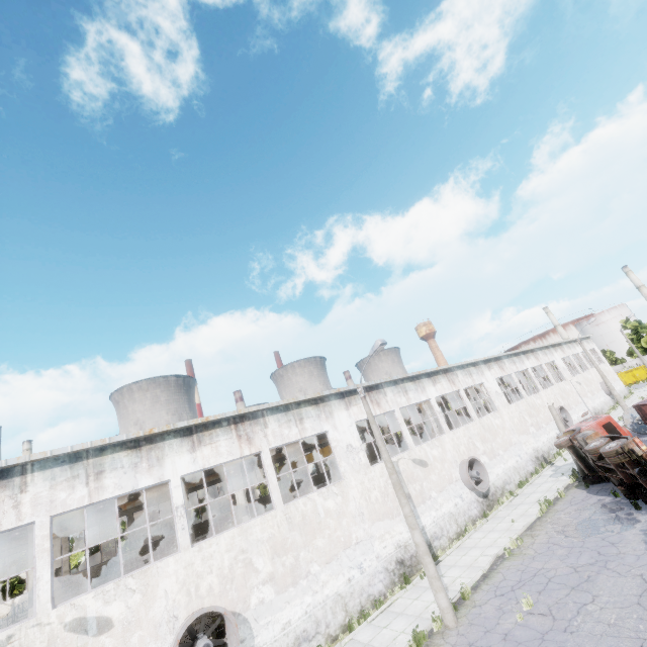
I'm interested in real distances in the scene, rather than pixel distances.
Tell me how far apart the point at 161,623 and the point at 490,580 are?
12.7m

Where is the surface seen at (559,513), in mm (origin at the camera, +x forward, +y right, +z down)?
(17391, 12690, 10190)

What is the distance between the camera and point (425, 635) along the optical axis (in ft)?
37.0

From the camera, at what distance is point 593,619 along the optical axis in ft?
31.1

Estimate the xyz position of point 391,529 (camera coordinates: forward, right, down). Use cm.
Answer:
(1712, 361, 1089)

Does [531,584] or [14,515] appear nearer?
[14,515]

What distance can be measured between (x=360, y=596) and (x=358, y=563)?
47.8 inches

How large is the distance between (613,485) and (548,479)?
572 cm

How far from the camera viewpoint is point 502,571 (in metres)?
13.8

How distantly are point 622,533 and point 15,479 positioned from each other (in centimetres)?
2296

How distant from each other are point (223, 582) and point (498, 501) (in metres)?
18.5

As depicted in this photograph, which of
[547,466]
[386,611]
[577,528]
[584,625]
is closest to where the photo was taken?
[584,625]

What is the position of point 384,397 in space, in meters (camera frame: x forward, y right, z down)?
(21.62, 4.09, 4.97)

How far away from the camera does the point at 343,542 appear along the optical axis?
50.7 ft

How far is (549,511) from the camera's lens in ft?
59.5

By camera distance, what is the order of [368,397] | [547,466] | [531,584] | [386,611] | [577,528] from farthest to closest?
[547,466] > [368,397] > [577,528] > [386,611] > [531,584]

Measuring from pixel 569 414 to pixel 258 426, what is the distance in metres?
33.6

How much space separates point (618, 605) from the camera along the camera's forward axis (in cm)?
965

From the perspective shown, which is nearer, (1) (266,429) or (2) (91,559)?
(1) (266,429)

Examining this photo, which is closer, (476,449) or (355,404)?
(355,404)

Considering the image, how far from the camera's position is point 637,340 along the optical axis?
64.6 m

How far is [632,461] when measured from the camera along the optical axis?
1496 cm

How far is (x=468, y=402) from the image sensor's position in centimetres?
2627
